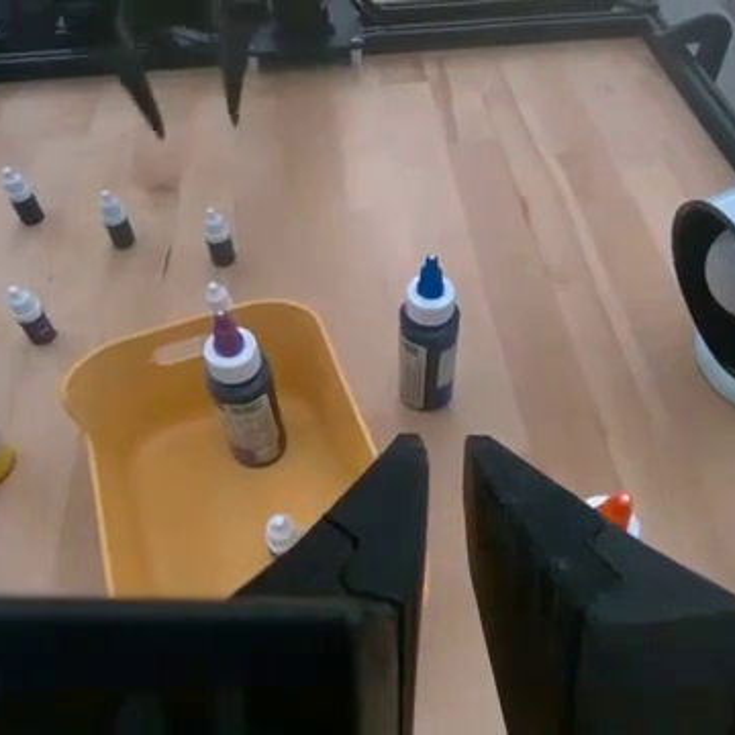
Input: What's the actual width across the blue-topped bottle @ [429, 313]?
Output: 3.2 centimetres
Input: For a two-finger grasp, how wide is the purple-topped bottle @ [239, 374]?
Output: 3.2 centimetres
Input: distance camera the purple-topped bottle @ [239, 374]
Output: 33.7 centimetres
